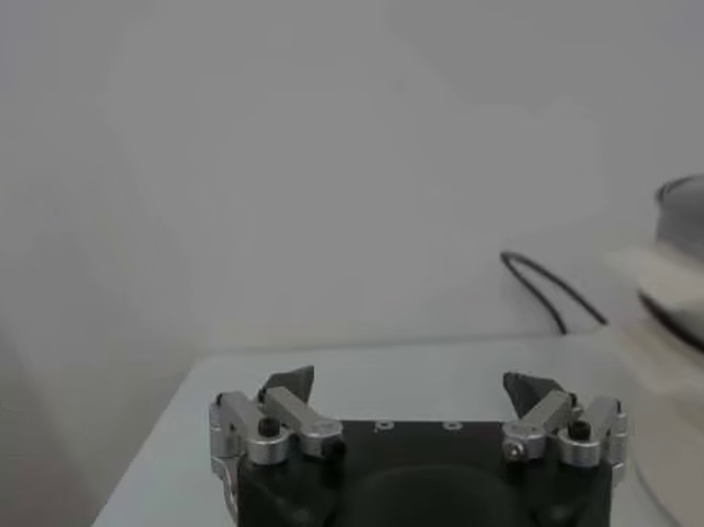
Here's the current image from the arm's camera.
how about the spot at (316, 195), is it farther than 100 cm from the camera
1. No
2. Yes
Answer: 1
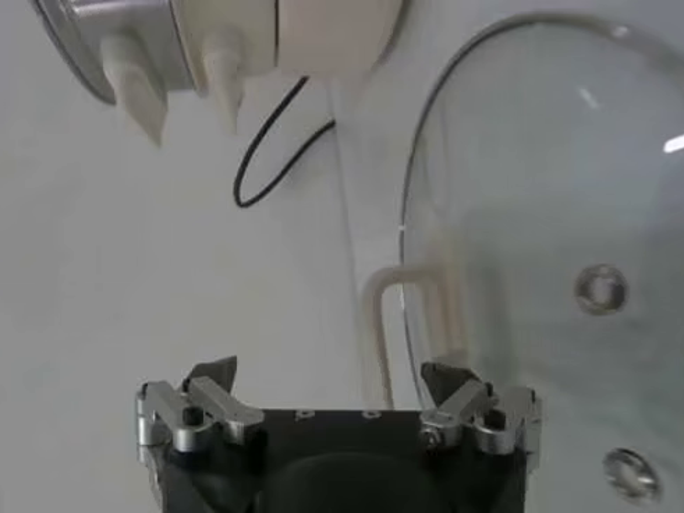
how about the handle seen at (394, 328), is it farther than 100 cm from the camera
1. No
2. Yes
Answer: 1
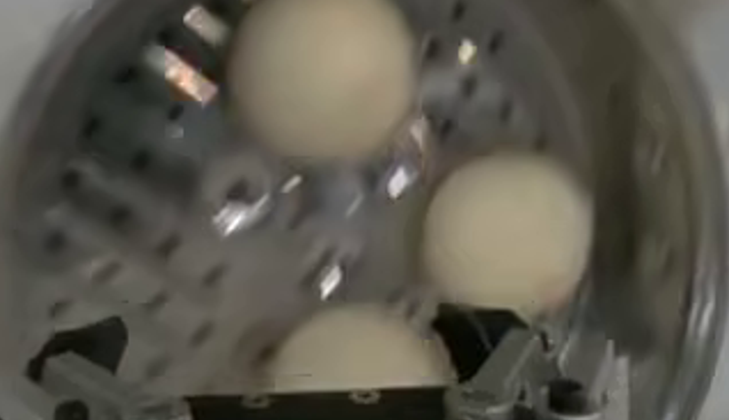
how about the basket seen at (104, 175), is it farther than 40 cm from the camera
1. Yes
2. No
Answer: 2
